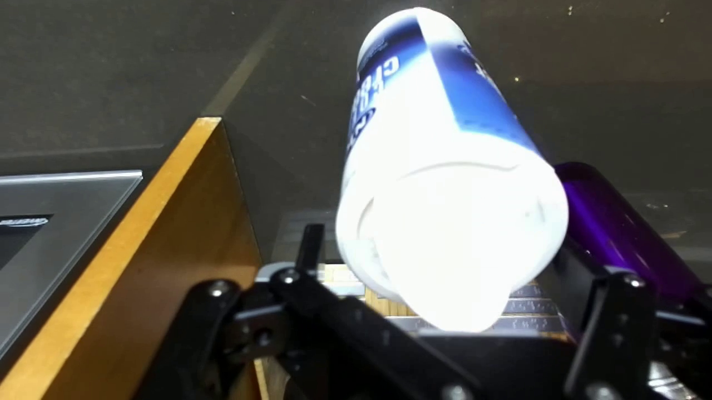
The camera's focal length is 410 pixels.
Who is nearer to the camera, point <677, 127> or the wooden panel @ <184, 233>? Answer in a sentence.
I'd say the wooden panel @ <184, 233>.

Who is nearer to the camera, point <187, 319> or point <537, 50>? Answer in a sentence.
I'd say point <187, 319>.

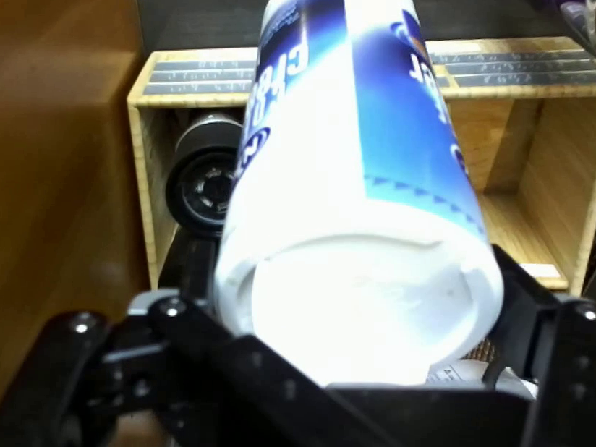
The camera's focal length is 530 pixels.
Who is nearer to the camera, point <69, 181> or the black-lidded container @ <207, 186>? Answer in a sentence.
I'd say point <69, 181>.

Who is nearer to the camera, point <529, 254> or point <205, 312>? Answer in a sentence.
I'd say point <205, 312>.

